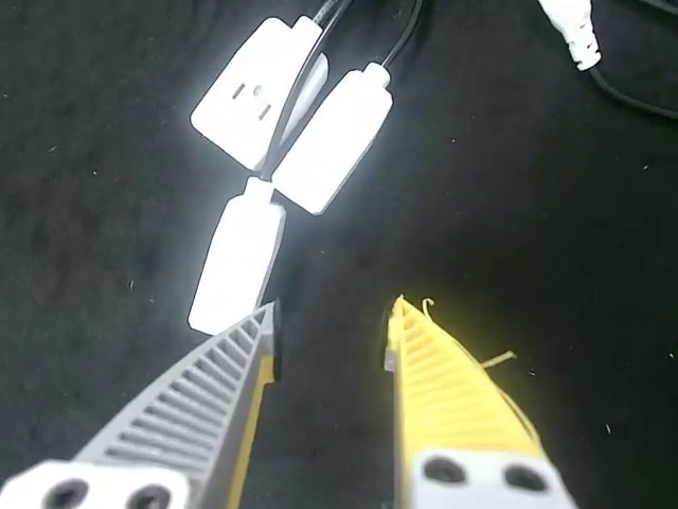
**Question:** Check the photo: how much farther is the outlet sockets @ (x=249, y=95) than the surface at (x=185, y=374)? Roughly is fine. Tell me briefly.
**Answer:** It's 0.07 metres farther away.

**Question:** Check the photo: how much farther is the surface at (x=64, y=242) than the surface at (x=239, y=119)? Roughly is fine. Tell me briefly.
**Answer:** It's 0.03 metres farther away.

**Question:** What's the depth of the surface at (x=320, y=384) in this frame? Roughly is fine. Tell me briefly.
**Answer:** It's 0.19 metres away.

**Question:** Report the depth value at the surface at (x=89, y=238). Roughly is fine. Tell me briefly.
**Answer:** Somewhere near 0.19 metres.

